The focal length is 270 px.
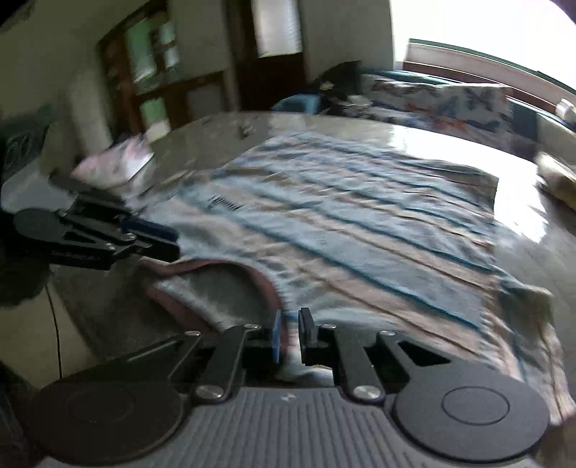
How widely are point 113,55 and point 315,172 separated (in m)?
4.789

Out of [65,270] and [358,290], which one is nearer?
[358,290]

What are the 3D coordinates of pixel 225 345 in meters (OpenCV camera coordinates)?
(-0.021, 0.033, 0.085)

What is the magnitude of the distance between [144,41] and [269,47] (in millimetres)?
2414

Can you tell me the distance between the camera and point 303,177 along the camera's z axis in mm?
378

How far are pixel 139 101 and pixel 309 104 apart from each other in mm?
2164

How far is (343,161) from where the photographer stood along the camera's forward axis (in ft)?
1.353

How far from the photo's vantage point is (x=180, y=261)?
0.845ft

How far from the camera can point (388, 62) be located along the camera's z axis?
160.8cm

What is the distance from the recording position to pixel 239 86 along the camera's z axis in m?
2.424

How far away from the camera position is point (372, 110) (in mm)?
1575

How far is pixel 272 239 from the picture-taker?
0.273 meters

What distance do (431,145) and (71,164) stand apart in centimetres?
490.0

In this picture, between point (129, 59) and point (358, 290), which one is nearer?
point (358, 290)

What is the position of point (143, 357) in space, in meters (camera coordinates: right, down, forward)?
(-0.045, 0.034, 0.069)

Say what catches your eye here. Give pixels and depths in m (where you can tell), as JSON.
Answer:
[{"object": "round table", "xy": [532, 230]}, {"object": "pink bag", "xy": [115, 162], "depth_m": 0.450}]

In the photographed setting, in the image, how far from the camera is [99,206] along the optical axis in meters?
0.199
